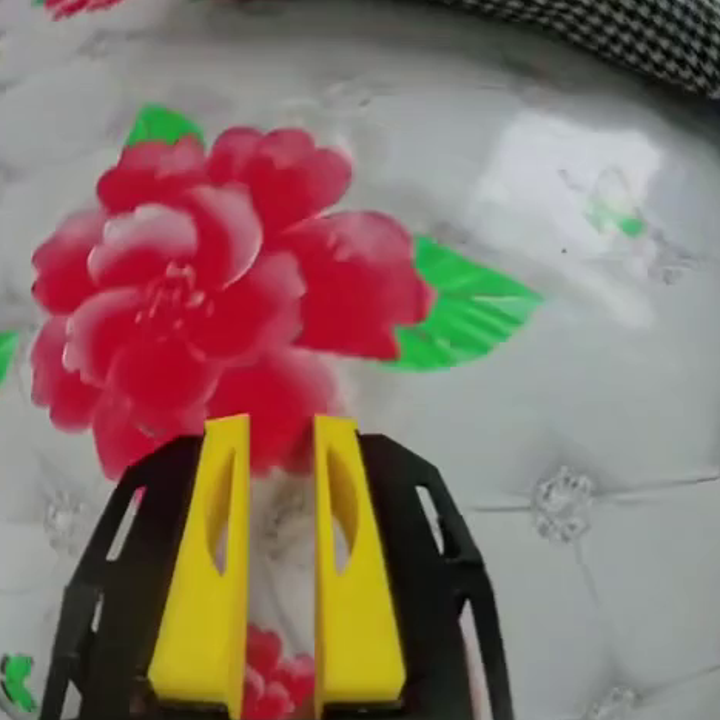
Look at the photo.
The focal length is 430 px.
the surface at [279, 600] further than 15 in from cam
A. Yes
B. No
B
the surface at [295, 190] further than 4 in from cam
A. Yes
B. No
A
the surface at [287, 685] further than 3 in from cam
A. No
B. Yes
B
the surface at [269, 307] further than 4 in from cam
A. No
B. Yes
B
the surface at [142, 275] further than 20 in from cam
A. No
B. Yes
A
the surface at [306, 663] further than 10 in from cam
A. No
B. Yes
A
